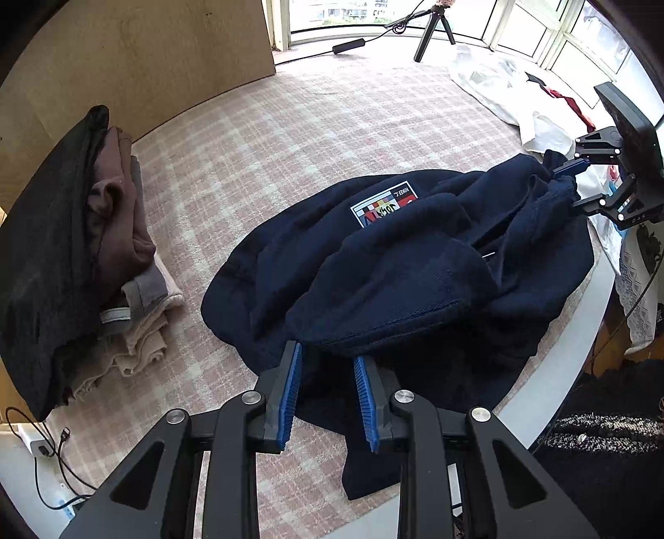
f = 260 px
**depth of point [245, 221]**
around 209 mm

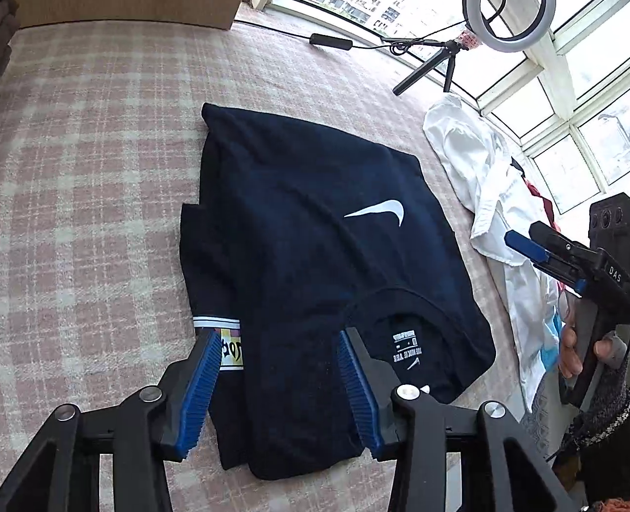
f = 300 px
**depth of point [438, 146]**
around 457 mm

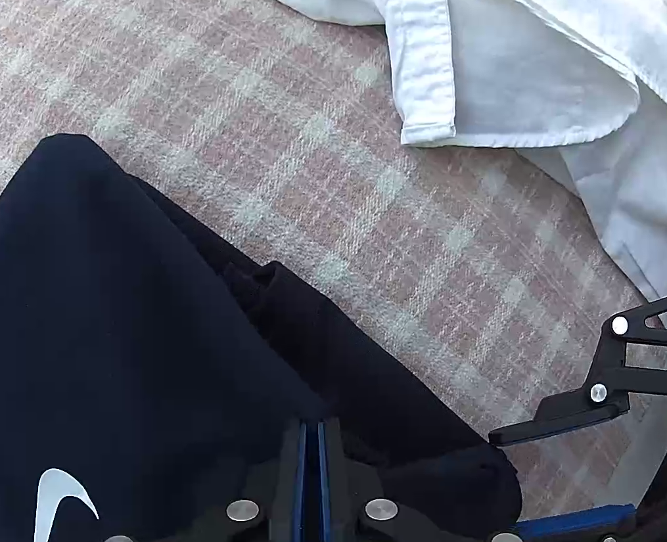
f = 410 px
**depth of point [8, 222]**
around 143 mm

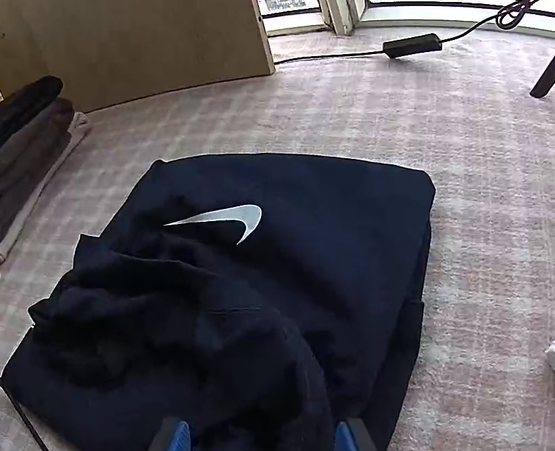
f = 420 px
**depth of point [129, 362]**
around 238 mm

